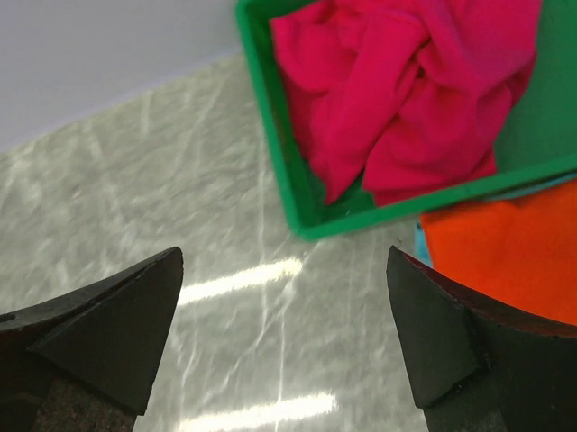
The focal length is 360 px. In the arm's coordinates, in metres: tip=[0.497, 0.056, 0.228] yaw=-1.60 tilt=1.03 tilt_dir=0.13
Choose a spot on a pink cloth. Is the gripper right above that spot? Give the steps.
Pink cloth: at (403, 87)
Where the gripper would land: (345, 261)
Offset right in the picture ≈ 0.057 m
Offset up in the picture ≈ 0.136 m
Picture right, in the arm's axes = (cos(yaw), sin(yaw)) = (cos(-1.60), sin(-1.60)) = (-0.029, -1.000)
Picture up, in the arm's axes = (-sin(yaw), cos(yaw)) = (1.000, -0.029)
Move = offset right · picture right + offset up · picture up = 0.057 · (-0.029, -1.000) + 0.136 · (1.000, -0.029) = (0.134, -0.061) m
New position = tip + move = (0.497, 0.056) + (0.134, -0.061) = (0.631, -0.005) m
Length of the move = √(0.134² + (-0.061)²) = 0.147 m
Lined up (within 0.02 m)? 0.147 ≥ 0.02, so no
